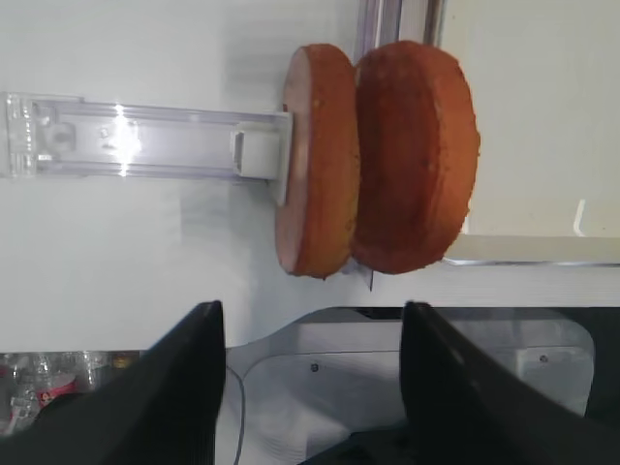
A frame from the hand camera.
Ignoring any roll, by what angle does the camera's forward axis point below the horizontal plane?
71 deg

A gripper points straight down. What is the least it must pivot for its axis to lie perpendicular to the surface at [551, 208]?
1 deg

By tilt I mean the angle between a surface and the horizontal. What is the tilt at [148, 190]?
0 deg

